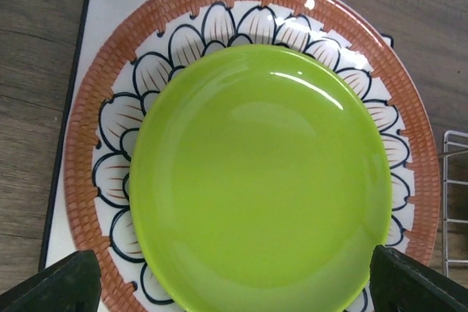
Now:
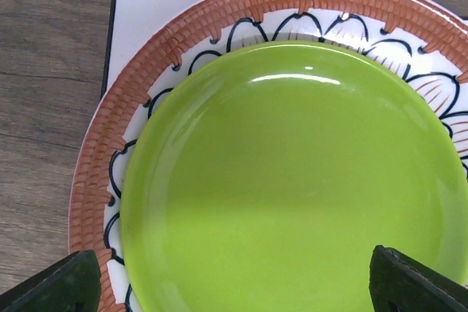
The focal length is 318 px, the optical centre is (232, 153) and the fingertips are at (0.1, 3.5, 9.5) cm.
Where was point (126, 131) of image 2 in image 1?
[114, 83]
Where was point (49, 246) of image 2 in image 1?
[6, 200]
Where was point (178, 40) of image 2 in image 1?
[165, 9]
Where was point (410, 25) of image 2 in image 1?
[341, 29]
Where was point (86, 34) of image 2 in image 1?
out of view
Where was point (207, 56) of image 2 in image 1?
[186, 29]
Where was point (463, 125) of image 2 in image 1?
[373, 110]
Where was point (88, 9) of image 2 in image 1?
out of view
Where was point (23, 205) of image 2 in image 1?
out of view
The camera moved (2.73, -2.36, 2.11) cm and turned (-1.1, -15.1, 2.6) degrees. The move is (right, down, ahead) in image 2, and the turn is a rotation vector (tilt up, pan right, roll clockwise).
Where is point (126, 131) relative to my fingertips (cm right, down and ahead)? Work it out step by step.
Same point in image 1: (114, 83)
Lens distortion: small
Without the rotation = (114, 83) rotated by (1.1, 15.1, -2.6) degrees = (199, 84)
Disparity in x = 199 - 126 = 73 px
Pixels from centre = 199 - 232 = -33 px
Depth = (focal length × move right - pixels from centre × move ahead) / disparity = (318 × 2.73 - (-33) × 2.11) / 73 = (868.14 - (-69.63)) / 73 = 937.77 / 73 = 12.8 cm
Right of the camera = (x - centre x) × depth / focal length = (126 - 232) × 12.8 / 318 = -4.3 cm
Down from the camera = (y - centre y) × depth / focal length = (131 - 153) × 12.8 / 318 = -0.9 cm
From the fingertips = (right, down, depth) - fingertips = (-4.3, -0.9, 12.8) - (0.1, 3.5, 9.5) = (-4.4, -4.4, 3.3) cm
Between the fingers? no
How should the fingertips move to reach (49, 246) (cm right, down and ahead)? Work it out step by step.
Same point in image 1: (6, 200)
Lens distortion: small
Without the rotation = (6, 200) rotated by (1.1, 15.1, -2.6) degrees = (117, 195)
Disparity in x = 117 - 49 = 68 px
Pixels from centre = 117 - 232 = -115 px
Depth = (focal length × move right - pixels from centre × move ahead) / disparity = (318 × 2.73 - (-115) × 2.11) / 68 = (868.14 - (-242.65)) / 68 = 1110.79 / 68 = 16.3 cm
Right of the camera = (x - centre x) × depth / focal length = (49 - 232) × 16.3 / 318 = -9.4 cm
Down from the camera = (y - centre y) × depth / focal length = (246 - 153) × 16.3 / 318 = 4.8 cm
From the fingertips = (right, down, depth) - fingertips = (-9.4, 4.8, 16.3) - (0.1, 3.5, 9.5) = (-9.5, 1.3, 6.8) cm
Between the fingers? no
